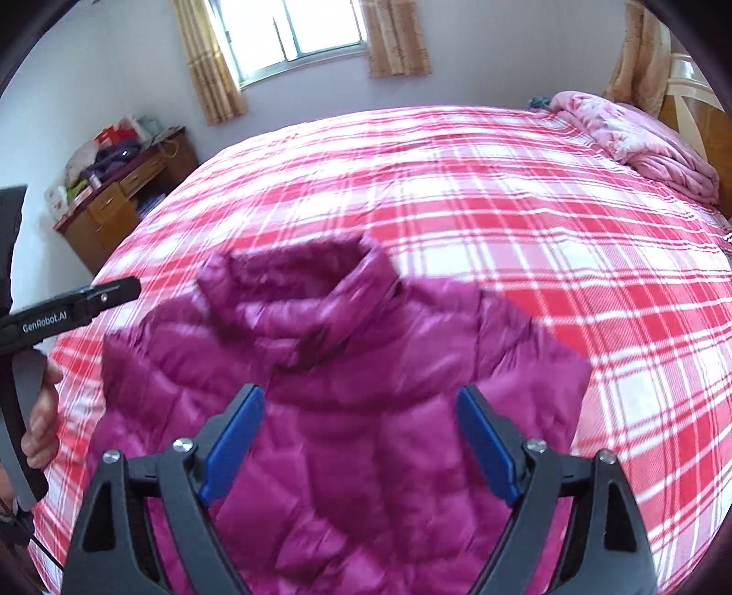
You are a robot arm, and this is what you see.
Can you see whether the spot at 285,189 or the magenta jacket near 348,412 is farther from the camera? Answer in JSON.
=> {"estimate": "spot at 285,189"}
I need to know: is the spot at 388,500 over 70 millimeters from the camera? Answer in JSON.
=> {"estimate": true}
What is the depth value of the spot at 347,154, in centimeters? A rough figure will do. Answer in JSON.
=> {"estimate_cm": 54}
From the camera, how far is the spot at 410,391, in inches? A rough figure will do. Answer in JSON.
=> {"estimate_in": 7}
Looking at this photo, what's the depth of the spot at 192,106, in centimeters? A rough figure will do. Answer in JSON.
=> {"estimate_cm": 145}
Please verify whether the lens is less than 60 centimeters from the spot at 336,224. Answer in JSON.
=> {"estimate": true}
